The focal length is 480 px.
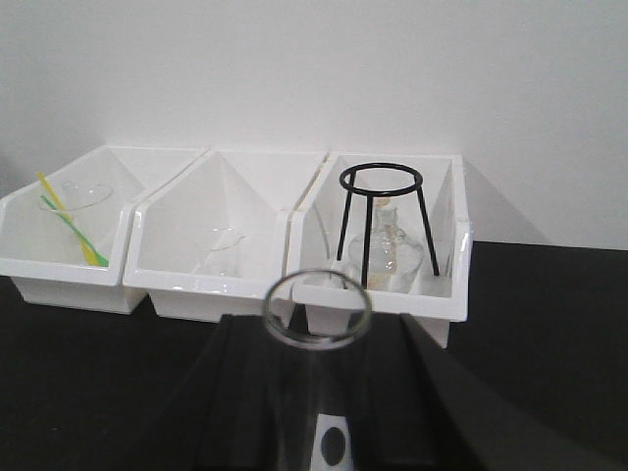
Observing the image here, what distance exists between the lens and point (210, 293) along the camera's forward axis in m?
0.439

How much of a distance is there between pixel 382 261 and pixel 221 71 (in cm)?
30.2

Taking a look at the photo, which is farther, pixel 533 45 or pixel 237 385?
pixel 533 45

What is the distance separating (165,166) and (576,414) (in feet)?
1.731

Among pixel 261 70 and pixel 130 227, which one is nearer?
pixel 130 227

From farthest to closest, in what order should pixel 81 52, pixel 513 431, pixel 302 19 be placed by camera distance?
pixel 81 52 → pixel 302 19 → pixel 513 431

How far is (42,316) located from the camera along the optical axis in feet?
1.675

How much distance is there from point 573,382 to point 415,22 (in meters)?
0.374

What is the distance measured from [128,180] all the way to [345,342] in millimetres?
634

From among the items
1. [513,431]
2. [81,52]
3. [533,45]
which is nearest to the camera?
[513,431]

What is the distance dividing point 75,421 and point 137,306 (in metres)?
0.149

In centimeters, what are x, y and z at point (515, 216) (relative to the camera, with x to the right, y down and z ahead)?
(24.2, -0.4, 58.5)

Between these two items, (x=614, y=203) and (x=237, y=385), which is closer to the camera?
(x=237, y=385)

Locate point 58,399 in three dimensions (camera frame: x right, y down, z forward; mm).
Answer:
(-211, 150, 406)

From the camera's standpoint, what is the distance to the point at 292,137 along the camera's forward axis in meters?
0.603

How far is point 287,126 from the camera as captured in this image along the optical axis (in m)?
0.598

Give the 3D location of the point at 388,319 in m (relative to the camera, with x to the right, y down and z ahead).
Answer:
(0.016, 0.022, 0.107)

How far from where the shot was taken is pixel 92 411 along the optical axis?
1.288ft

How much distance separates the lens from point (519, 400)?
15.08 inches

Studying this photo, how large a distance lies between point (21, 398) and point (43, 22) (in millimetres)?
450

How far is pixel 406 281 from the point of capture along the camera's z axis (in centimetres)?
49.4

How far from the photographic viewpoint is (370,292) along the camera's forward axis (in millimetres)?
408

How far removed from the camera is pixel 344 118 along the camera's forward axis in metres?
0.577
